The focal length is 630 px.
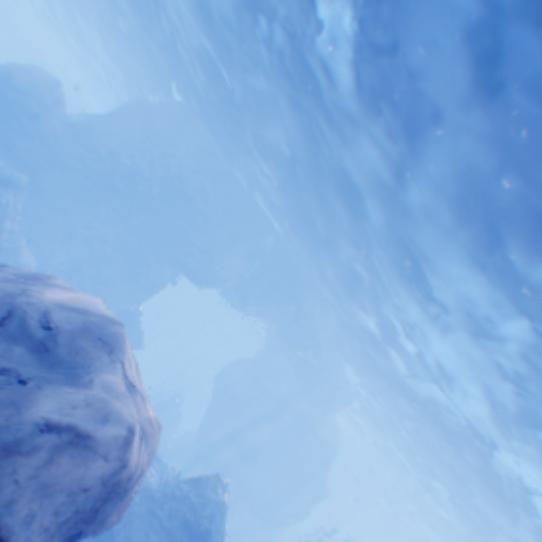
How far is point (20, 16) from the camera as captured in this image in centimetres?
6710

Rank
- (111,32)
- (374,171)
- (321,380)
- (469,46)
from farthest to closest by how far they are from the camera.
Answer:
(321,380)
(111,32)
(374,171)
(469,46)

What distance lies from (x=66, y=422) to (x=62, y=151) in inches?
940

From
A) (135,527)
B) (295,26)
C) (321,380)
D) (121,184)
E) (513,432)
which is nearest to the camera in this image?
(135,527)

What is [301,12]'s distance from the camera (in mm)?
15562

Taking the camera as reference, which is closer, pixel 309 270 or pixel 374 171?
pixel 374 171

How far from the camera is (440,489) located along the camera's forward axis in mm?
37513

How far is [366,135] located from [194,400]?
165ft

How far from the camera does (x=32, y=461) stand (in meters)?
5.02

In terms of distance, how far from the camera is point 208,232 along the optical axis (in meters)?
31.4

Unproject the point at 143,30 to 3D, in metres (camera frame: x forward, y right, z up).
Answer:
(28.43, -5.67, 9.95)

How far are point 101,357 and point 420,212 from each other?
11.6 meters

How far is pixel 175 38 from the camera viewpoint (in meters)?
25.2

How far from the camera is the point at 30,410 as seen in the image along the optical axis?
5393mm

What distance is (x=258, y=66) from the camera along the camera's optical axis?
19811mm

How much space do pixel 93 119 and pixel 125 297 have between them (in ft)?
26.8

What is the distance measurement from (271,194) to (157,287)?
7.76 metres

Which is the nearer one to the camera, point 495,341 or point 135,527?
point 135,527

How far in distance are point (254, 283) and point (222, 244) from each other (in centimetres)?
329

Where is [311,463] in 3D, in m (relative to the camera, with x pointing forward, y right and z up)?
(38.20, 2.35, -11.96)

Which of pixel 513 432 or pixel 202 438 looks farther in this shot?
pixel 202 438

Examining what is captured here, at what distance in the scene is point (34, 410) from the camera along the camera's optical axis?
5.42 meters

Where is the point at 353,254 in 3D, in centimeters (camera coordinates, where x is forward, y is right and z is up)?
(2337, 270, 40)
